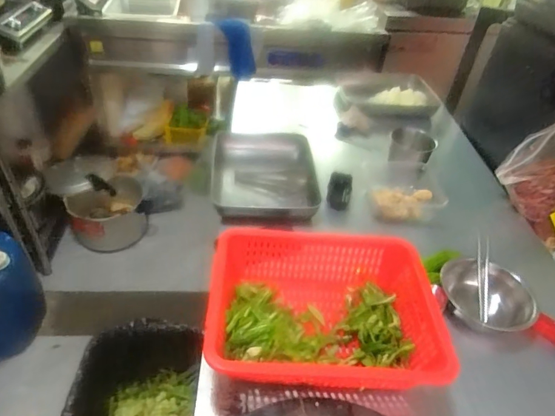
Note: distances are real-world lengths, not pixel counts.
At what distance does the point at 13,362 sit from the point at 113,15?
1519 millimetres

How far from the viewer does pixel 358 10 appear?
1910mm

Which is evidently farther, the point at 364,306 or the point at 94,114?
the point at 94,114

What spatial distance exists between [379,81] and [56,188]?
133.6 cm

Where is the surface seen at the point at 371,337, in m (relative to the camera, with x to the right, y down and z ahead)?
(0.143, 0.197, 0.629)

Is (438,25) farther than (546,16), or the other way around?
(438,25)

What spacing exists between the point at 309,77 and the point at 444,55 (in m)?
0.66

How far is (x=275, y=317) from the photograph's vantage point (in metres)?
0.62

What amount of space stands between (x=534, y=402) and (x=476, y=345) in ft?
0.34

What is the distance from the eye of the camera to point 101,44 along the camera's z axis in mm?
1868

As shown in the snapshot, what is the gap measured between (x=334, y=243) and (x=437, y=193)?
37.8cm

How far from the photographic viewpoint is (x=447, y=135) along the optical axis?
48.78 inches

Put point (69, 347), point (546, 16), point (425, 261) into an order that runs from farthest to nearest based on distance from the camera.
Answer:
point (69, 347), point (546, 16), point (425, 261)

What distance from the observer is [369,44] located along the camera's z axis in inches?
73.07

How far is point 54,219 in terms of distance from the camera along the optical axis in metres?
1.70

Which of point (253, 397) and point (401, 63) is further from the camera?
point (401, 63)

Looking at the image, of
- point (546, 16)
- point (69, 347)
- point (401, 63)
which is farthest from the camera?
point (401, 63)

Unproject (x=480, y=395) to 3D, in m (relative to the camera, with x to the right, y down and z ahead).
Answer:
(0.300, 0.279, 0.623)

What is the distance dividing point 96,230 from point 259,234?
1381mm

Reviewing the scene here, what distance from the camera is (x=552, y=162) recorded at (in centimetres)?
89.4

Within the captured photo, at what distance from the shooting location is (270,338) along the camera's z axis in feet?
1.91

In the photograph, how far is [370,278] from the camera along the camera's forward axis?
73.8 centimetres

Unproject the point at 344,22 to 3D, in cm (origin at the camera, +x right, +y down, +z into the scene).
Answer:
(30.7, -85.4, 188.9)
